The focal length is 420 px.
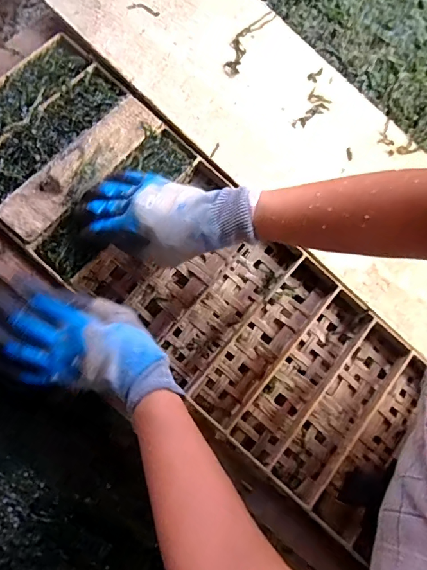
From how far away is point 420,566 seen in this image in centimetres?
22.4

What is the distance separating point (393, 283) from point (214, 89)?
1.114ft

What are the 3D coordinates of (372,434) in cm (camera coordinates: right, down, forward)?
(18.9, 17.9, 53.3)

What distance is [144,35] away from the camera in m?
0.54

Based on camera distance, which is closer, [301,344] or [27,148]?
[27,148]

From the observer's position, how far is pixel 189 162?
1.715 feet

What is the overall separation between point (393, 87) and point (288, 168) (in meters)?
0.23

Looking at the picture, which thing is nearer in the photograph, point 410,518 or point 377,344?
point 410,518

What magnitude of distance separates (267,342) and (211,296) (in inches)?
3.51

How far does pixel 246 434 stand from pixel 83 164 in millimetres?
363

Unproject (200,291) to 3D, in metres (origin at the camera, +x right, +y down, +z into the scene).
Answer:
(-0.018, 0.007, 0.519)

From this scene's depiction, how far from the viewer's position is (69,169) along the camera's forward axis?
0.46 metres

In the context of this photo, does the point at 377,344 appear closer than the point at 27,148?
No

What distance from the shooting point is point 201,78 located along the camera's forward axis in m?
0.55

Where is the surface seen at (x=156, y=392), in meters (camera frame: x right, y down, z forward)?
(-0.055, 0.101, 0.401)

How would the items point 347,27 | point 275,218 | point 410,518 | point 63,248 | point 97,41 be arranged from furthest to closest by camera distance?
point 347,27, point 97,41, point 63,248, point 275,218, point 410,518

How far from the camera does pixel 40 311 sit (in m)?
0.40

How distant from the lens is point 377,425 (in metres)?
0.54

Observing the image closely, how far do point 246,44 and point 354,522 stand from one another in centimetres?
60.4

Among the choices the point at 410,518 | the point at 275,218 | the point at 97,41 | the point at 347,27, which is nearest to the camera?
the point at 410,518

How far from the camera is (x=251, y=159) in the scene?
541 mm

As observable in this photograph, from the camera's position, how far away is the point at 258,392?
51.1 cm

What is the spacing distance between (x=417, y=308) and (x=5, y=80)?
58.7 centimetres
